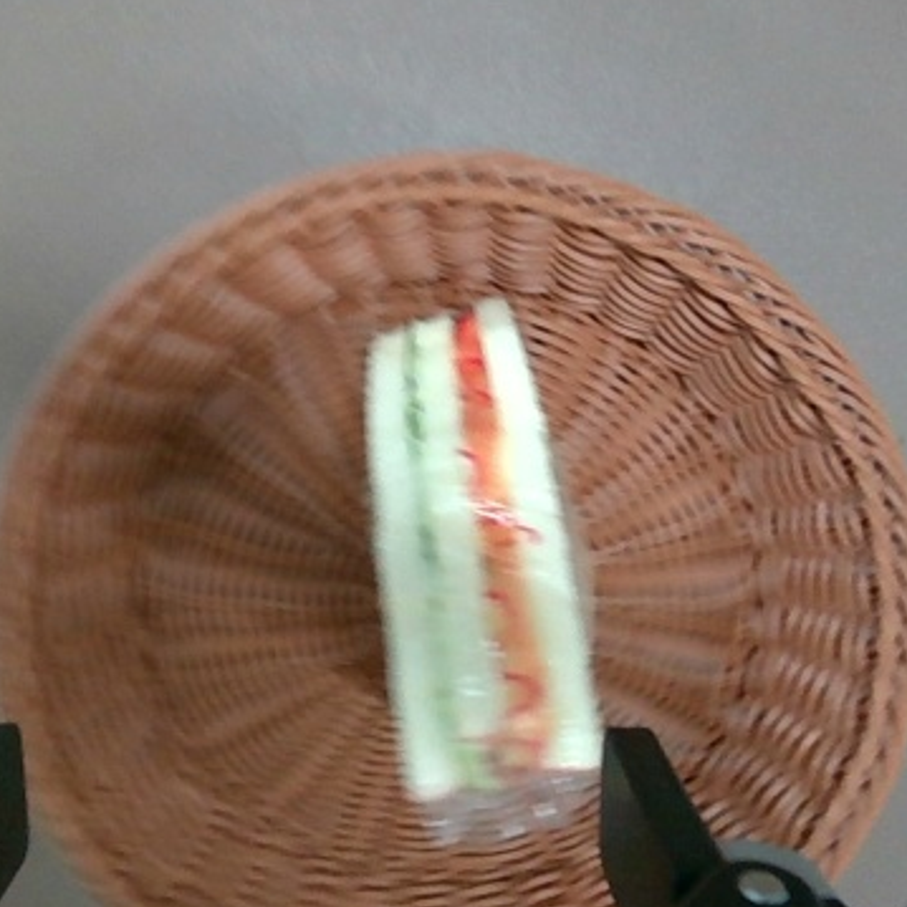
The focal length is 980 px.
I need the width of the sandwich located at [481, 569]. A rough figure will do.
5 cm.

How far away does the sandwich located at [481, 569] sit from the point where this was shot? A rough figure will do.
25 cm.

